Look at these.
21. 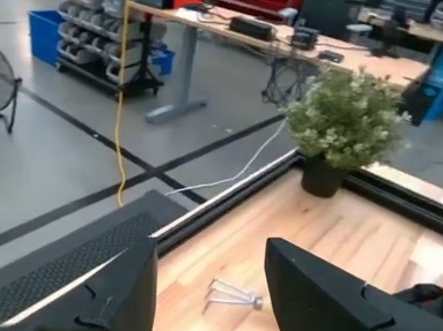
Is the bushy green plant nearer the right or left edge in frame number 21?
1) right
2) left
1) right

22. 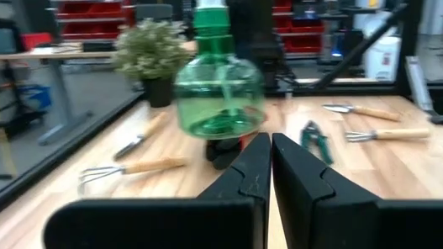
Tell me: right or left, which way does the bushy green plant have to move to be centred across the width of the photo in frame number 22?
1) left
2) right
2) right

